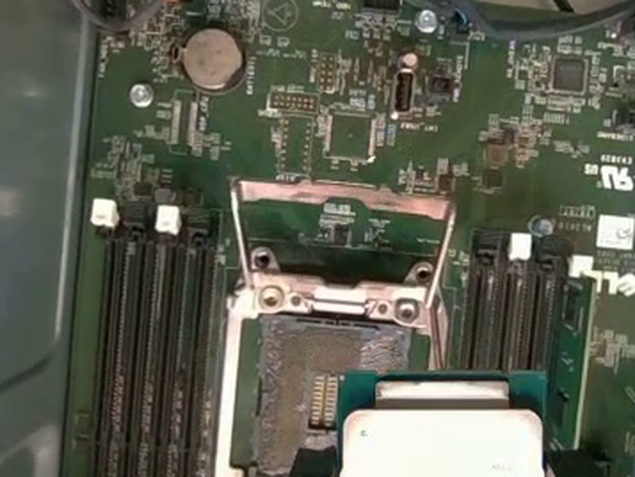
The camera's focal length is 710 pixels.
How far is it from the point at [461, 394] over to the point at [192, 97]?
(A) 10.1 inches
(B) 5.9 inches
(B)
Relative to the camera, is the point at [461, 394] farther off than the point at [610, 191]?
(A) No
(B) Yes
(A)
How distant is the point at [203, 125] from the point at [417, 185]?
(A) 1.5 inches
(B) 3.1 inches
(B)
What's the distance to the point at [417, 185] from the camera position?
(A) 9.7 inches
(B) 4.6 inches
(C) 14.2 inches
(D) 6.7 inches
(A)
Depth reading at the point at [584, 61]?
(A) 9.4 inches
(B) 44.9 inches
(C) 20.6 inches
(A)
Work out how far the point at [610, 191] is from the point at [82, 57].
(A) 21.8 inches
(B) 4.4 inches
(C) 7.5 inches
(D) 12.8 inches
(C)
Tell me if the point at [203, 125] is nearer to the camera than 4.3 inches.
(A) No
(B) Yes
(A)
Work out how far the point at [82, 57] is from the camera's viewpoint.
(A) 16.4 inches
(B) 5.7 inches
(C) 9.7 inches
(C)
